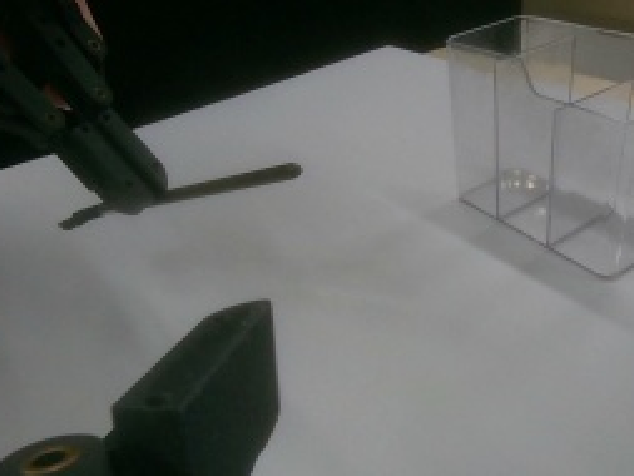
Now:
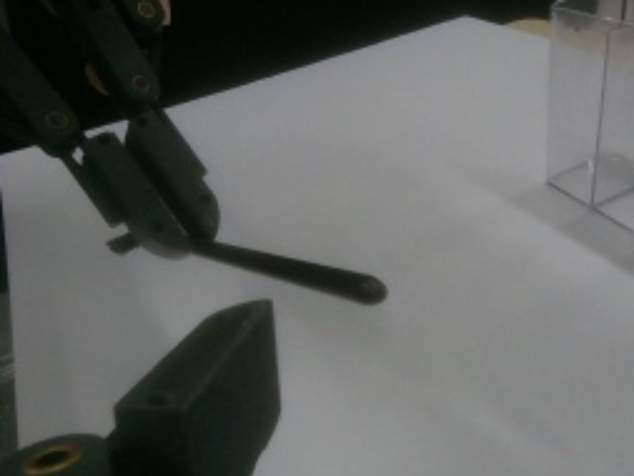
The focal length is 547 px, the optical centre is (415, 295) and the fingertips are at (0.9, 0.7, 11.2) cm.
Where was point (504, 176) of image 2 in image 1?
[420, 194]
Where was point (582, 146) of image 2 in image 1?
[485, 164]
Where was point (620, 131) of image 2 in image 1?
[514, 149]
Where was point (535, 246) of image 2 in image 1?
[448, 257]
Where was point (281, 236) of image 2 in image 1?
[220, 255]
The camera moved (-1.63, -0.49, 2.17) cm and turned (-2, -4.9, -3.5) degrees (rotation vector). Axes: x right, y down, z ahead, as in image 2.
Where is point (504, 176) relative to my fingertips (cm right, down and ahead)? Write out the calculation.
In image 1: (420, 194)
Lens distortion: small
Corrected for the turn = (420, 194) rotated by (2, 4.9, 3.5) degrees = (474, 176)
Parallax in x = 474 - 504 = -30 px
Pixels from centre = 474 - 415 = 59 px
Depth = (focal length * move right - pixels from centre * move ahead) / parallax = (547 * (-1.63) - 59 * 2.17) / (-30) = (-891.61 - 128.03) / (-30) = -1019.64 / (-30) = 34.0 cm
Right of the camera = (x - centre x) * depth / focal length = (504 - 415) * 34.0 / 547 = 5.5 cm
Down from the camera = (y - centre y) * depth / focal length = (176 - 295) * 34.0 / 547 = -7.4 cm
From the fingertips = (right, down, depth) - fingertips = (5.5, -7.4, 34.0) - (0.9, 0.7, 11.2) = (4.6, -8.1, 22.8) cm
Between the fingers? no
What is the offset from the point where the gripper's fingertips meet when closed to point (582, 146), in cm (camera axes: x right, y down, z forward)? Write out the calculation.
In image 1: (485, 164)
Lens distortion: small
Corrected for the turn = (485, 164) rotated by (2, 4.9, 3.5) degrees = (543, 148)
Parallax in x = 543 - 582 = -39 px
Pixels from centre = 543 - 415 = 128 px
Depth = (focal length * move right - pixels from centre * move ahead) / parallax = (547 * (-1.63) - 128 * 2.17) / (-39) = (-891.61 - 277.76) / (-39) = -1169.37 / (-39) = 30.0 cm
Right of the camera = (x - centre x) * depth / focal length = (582 - 415) * 30.0 / 547 = 9.2 cm
Down from the camera = (y - centre y) * depth / focal length = (146 - 295) * 30.0 / 547 = -8.2 cm
From the fingertips = (right, down, depth) - fingertips = (9.2, -8.2, 30.0) - (0.9, 0.7, 11.2) = (8.3, -8.9, 18.8) cm
Between the fingers? no
